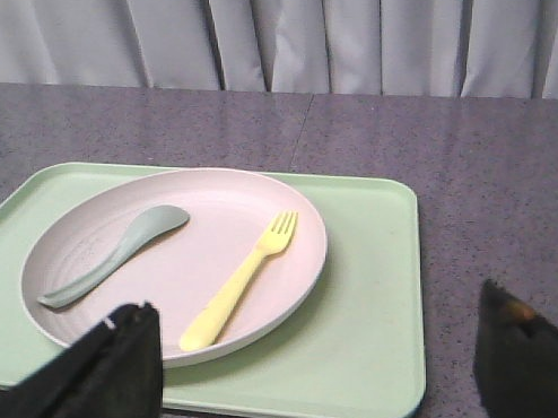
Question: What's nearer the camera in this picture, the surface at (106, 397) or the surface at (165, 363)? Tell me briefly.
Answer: The surface at (106, 397).

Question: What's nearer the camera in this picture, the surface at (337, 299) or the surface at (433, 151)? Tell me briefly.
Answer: The surface at (337, 299).

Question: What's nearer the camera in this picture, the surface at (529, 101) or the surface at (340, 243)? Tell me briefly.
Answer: The surface at (340, 243).

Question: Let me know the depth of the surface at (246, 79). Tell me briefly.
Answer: 768 mm from the camera.

